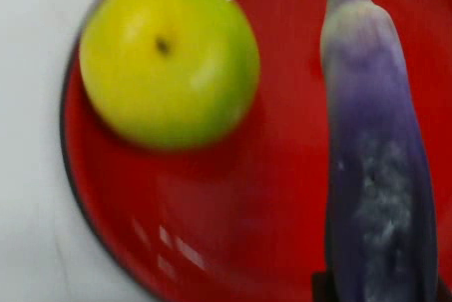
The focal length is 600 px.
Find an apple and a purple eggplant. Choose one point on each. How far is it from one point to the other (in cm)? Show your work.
Apple: at (171, 65), depth ≈ 25.9 cm
Purple eggplant: at (381, 214), depth ≈ 15.4 cm
Difference across the image ≈ 9.9 cm
Depth difference = 25.9 − 15.4 = 10.5 cm
Total distance = √(difference across the image² + depth difference²) = √(9.9² + 10.5²) = 14.4 cm
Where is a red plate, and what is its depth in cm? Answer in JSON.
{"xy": [215, 227], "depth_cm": 29.7}
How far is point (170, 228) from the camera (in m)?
0.296
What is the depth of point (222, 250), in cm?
29.4
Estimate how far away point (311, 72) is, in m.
0.311
